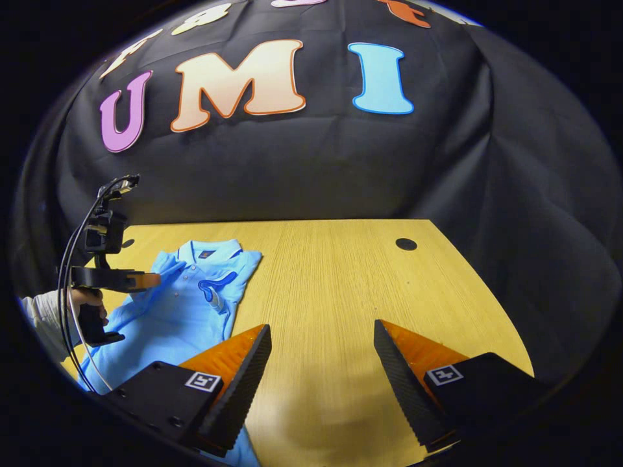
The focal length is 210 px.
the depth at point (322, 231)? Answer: 0.537 meters
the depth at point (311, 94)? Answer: 0.394 meters
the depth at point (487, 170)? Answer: 0.482 meters
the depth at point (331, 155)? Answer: 0.485 meters
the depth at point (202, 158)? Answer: 0.475 meters
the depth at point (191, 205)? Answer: 0.566 meters
